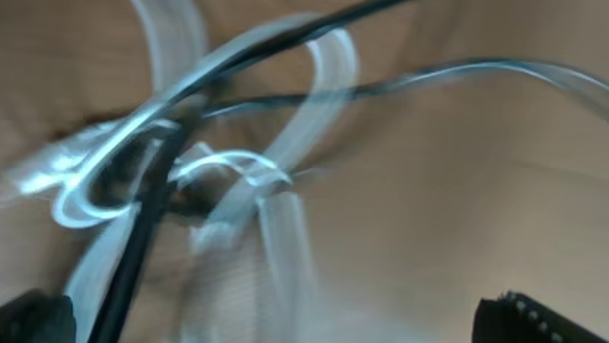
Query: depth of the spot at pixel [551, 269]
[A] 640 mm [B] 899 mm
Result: [B] 899 mm
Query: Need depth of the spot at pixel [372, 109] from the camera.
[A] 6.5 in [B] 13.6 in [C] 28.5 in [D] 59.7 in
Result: [B] 13.6 in
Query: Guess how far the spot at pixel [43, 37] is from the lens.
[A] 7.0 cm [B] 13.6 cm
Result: [B] 13.6 cm
